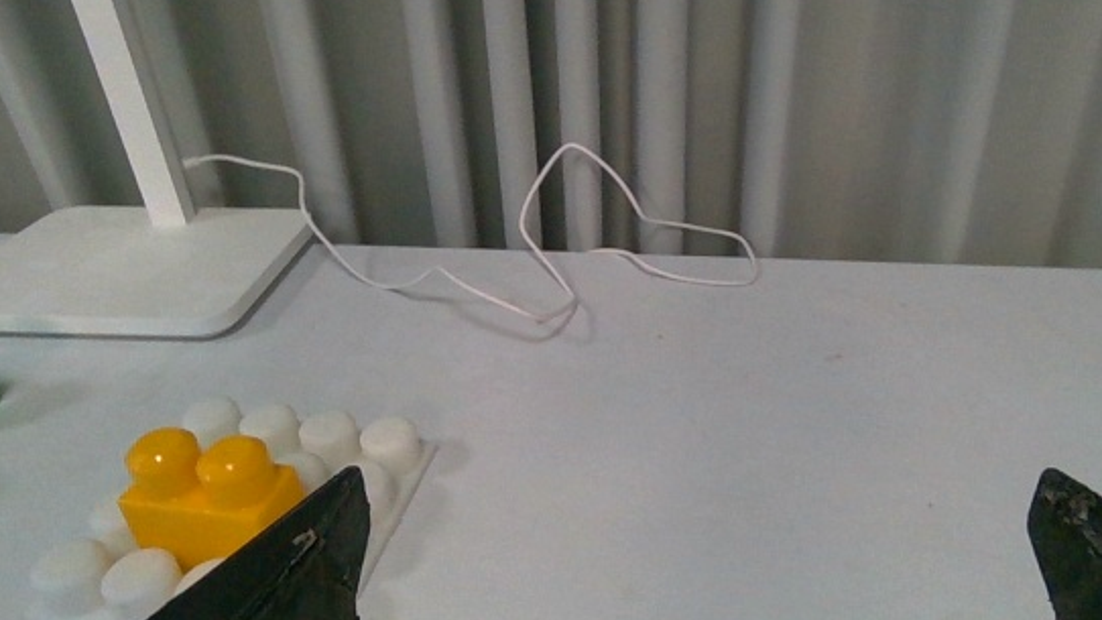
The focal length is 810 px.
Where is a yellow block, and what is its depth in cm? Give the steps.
Pixel: (194, 505)
Edges: (134, 534), (259, 440)
Span in pixels = √((259 - 134)² + (534 - 440)²) = 156 px
Physical span ≈ 6.2 cm
Depth = focal length × physical span / span in pixels = 810 × 6.2 / 156 = 32.2 cm
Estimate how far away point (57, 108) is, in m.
0.631
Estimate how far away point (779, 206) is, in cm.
58.6
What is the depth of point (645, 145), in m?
0.565
